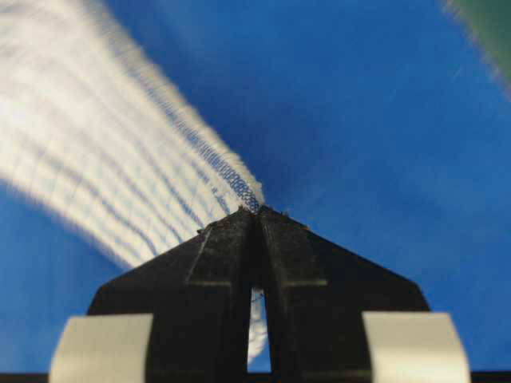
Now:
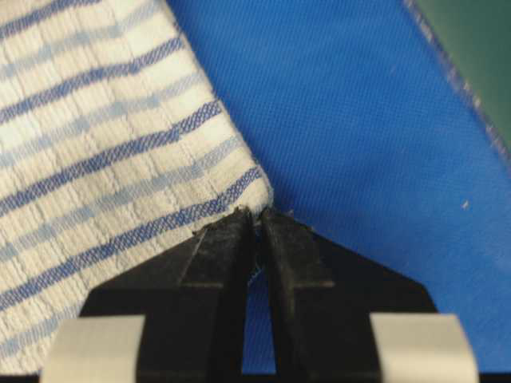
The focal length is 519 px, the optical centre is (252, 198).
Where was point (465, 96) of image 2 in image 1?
[458, 28]
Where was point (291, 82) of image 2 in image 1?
[363, 20]
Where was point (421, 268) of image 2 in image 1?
[437, 114]
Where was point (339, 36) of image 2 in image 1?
out of view
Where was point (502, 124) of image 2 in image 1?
[479, 42]
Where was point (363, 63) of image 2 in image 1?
[401, 11]
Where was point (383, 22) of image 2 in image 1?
out of view
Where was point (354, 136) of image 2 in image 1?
[398, 47]
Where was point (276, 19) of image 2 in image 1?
out of view
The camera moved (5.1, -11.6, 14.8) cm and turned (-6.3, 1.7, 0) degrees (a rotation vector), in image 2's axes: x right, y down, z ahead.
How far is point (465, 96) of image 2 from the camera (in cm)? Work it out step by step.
In image 1: (458, 28)
Lens distortion: small
Without the rotation = (458, 28) rotated by (6.3, -1.7, 0) degrees = (449, -35)
Disparity in y = -35 - 96 = -131 px
Pixels from centre = -35 - 198 = -233 px
Depth = (focal length · move down - pixels from centre · move ahead) / disparity = (519 · (-11.6) - (-233) · 14.8) / (-131) = (-6020.4 - (-3448.4)) / (-131) = -2572 / (-131) = 19.6 cm
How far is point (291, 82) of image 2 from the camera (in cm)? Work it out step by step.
In image 1: (363, 20)
Lens distortion: small
Without the rotation = (363, 20) rotated by (6.3, -1.7, 0) degrees = (352, -45)
Disparity in y = -45 - 82 = -127 px
Pixels from centre = -45 - 198 = -243 px
Depth = (focal length · move down - pixels from centre · move ahead) / disparity = (519 · (-11.6) - (-243) · 14.8) / (-127) = (-6020.4 - (-3596.4)) / (-127) = -2424 / (-127) = 19.1 cm
